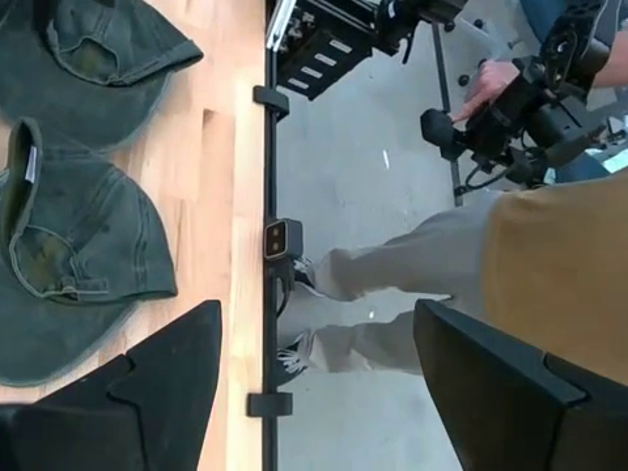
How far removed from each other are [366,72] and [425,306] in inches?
88.47

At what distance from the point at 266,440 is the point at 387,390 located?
1379 mm

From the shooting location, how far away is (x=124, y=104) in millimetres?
442

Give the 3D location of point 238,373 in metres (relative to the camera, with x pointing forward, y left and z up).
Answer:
(0.477, 0.087, -0.158)

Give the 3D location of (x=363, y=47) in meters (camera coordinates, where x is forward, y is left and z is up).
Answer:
(0.789, -0.088, 0.344)

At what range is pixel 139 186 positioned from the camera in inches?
17.10

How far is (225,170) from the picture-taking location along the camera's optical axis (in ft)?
1.749

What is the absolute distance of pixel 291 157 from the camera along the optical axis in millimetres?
1716

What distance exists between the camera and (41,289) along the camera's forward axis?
1.173 feet

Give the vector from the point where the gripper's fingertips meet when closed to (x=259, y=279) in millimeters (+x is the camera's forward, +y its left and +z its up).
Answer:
(415, 69, -35)

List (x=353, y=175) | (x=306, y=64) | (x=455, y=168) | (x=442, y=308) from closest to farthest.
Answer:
(x=442, y=308)
(x=306, y=64)
(x=353, y=175)
(x=455, y=168)

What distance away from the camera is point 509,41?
288.3cm

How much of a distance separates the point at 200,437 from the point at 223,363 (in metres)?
0.404

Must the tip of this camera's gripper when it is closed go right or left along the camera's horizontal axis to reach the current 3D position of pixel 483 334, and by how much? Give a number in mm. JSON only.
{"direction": "right", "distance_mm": 33}

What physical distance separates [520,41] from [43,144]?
10.393 feet

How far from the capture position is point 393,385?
1.772 meters

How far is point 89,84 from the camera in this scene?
0.435 meters

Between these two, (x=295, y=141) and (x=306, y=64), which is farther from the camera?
(x=295, y=141)

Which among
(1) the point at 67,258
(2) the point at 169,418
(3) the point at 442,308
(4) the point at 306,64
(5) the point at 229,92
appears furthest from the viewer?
(4) the point at 306,64

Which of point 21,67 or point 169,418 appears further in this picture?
point 21,67

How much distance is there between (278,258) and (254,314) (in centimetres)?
7.4

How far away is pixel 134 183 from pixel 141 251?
0.235 feet

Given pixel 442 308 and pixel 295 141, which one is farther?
pixel 295 141

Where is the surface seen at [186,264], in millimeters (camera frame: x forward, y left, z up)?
(470, 145, -33)

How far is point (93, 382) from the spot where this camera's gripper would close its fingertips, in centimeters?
5.9

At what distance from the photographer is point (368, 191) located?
1949 mm

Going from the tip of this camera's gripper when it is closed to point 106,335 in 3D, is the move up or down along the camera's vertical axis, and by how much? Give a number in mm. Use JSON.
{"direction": "down", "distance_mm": 72}
